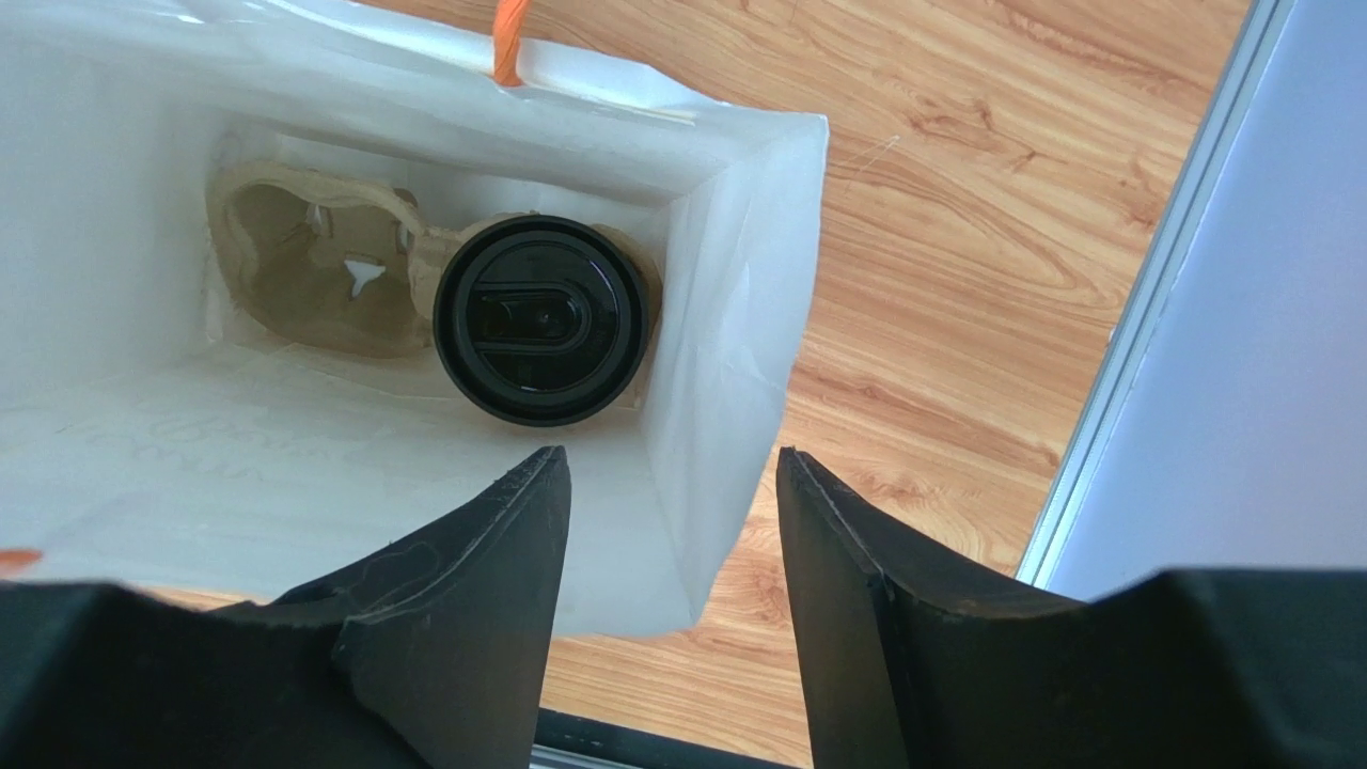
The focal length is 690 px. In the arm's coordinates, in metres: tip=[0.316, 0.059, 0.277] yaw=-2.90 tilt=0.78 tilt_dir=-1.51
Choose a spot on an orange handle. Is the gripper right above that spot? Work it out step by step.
Orange handle: at (505, 81)
Where the gripper would land: (620, 383)
Error right in the image ≈ -0.032 m
Error up in the image ≈ 0.078 m
Image right, in the arm's axes = (cos(yaw), sin(yaw)) = (cos(-2.90), sin(-2.90)) = (-0.971, -0.239)
Image up, in the arm's axes = (-sin(yaw), cos(yaw)) = (0.239, -0.971)
Move = error right × image right + error up × image up = -0.032 × (-0.971, -0.239) + 0.078 × (0.239, -0.971) = (0.050, -0.068) m
Goal = tip + move = (0.316, 0.059) + (0.050, -0.068) = (0.366, -0.009) m
Distance to move = √(0.050² + (-0.068)²) = 0.084 m
Lined up (within 0.02 m)? 0.084 ≥ 0.02, so no
